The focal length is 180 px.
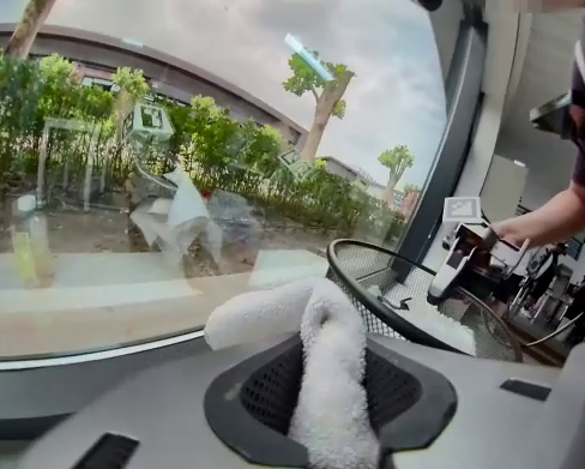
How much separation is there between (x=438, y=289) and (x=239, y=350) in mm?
267

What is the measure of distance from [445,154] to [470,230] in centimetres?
90.6

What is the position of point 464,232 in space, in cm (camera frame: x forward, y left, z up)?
(20.2, -26.1, 0.8)

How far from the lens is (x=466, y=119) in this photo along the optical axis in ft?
2.090

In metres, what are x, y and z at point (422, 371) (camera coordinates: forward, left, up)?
(0.051, -0.053, -0.058)

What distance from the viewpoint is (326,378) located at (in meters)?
0.075

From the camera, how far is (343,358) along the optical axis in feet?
0.258

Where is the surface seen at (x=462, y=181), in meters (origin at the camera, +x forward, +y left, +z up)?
(1.199, -1.530, 0.525)

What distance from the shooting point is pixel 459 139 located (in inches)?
26.78

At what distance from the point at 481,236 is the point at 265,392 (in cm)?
31.3

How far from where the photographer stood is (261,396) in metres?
0.066

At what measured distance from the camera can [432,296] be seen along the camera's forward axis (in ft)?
0.687

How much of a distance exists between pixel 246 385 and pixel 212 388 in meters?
0.013

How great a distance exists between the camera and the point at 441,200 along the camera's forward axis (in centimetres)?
77.0

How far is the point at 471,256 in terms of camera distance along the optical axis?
190mm

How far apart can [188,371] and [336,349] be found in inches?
2.80

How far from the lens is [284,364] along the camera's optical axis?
81 millimetres
